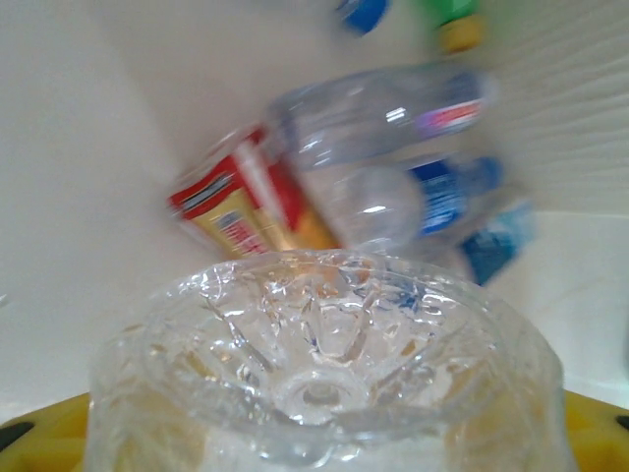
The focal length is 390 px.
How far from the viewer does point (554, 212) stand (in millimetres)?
342

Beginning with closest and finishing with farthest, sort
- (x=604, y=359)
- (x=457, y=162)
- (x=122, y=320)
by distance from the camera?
(x=122, y=320)
(x=457, y=162)
(x=604, y=359)

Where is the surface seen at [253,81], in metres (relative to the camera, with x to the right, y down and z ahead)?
(-0.040, -0.099, 0.247)

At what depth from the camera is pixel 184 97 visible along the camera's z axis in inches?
8.94

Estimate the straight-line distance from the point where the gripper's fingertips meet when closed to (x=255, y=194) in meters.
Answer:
0.110

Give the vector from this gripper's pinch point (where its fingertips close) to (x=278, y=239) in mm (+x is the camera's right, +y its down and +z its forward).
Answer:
(-20, -33, 103)

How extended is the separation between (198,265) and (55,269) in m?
0.073

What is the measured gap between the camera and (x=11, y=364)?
19.2 cm

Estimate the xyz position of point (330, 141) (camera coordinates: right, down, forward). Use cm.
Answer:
(0.9, -5.4, 22.3)

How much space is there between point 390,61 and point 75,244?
0.252 metres

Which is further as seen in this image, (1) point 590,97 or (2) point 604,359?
(2) point 604,359

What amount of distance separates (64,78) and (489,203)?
294mm

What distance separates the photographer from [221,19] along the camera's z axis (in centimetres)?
23.6

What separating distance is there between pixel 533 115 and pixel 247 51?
8.14 inches

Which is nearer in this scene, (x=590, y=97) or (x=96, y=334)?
(x=96, y=334)

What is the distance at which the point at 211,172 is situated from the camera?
177 millimetres

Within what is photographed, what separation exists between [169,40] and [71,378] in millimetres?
195

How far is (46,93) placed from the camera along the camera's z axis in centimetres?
19.5

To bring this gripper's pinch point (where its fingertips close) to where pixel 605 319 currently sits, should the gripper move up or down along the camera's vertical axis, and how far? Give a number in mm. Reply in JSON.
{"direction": "down", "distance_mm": 69}

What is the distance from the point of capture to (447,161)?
27.0 cm

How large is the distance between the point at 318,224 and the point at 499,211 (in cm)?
16.2

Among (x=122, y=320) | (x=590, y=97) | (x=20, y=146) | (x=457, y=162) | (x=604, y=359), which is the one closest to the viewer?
(x=20, y=146)

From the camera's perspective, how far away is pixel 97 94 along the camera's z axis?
20.5 cm

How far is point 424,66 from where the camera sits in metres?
0.272

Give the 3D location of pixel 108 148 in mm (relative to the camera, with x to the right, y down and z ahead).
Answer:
(-112, -47, 209)

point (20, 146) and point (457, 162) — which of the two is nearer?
point (20, 146)

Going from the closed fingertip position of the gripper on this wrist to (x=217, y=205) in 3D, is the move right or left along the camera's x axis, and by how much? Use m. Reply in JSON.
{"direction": "left", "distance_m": 0.048}
